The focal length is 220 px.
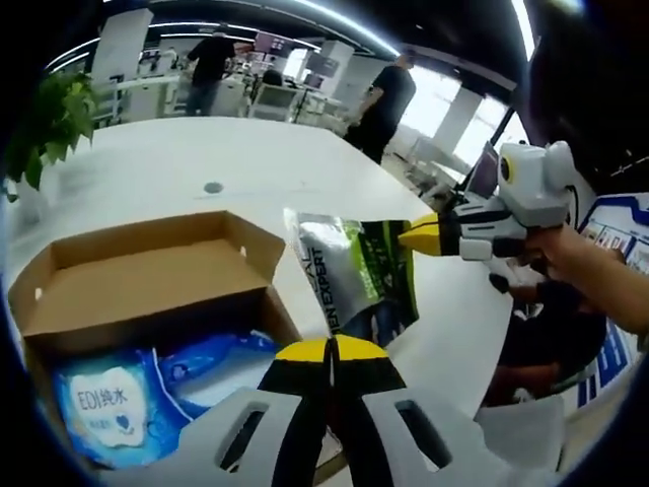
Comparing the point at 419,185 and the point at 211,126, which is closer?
the point at 211,126

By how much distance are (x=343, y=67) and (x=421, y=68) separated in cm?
237.9

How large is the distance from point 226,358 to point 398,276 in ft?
0.592

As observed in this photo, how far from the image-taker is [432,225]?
0.643 feet

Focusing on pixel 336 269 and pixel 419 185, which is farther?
pixel 419 185

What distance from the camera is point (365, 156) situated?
90.8cm

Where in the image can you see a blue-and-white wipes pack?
(100, 401)

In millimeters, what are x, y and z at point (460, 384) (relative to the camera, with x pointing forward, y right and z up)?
(243, 208, -230)

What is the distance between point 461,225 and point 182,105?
300.4 cm

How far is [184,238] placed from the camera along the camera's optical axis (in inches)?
9.24

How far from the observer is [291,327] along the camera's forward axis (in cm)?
14.9

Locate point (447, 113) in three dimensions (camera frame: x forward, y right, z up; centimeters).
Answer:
(370.0, 261.8, 291.6)

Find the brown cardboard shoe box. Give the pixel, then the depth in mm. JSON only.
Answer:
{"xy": [152, 280], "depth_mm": 146}

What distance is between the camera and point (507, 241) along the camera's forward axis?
0.465 ft

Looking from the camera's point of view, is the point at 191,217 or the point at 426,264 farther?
the point at 426,264

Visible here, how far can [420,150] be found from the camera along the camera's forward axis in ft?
13.697

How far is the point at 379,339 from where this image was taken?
189 mm

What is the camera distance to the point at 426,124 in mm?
4139

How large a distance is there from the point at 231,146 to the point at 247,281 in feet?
1.702
